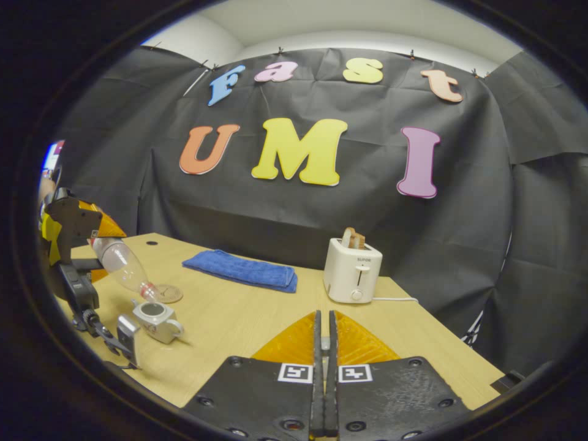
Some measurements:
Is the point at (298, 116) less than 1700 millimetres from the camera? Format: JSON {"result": true}
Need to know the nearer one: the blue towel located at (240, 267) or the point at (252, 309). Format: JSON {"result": "point at (252, 309)"}
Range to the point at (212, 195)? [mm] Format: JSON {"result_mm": 838}
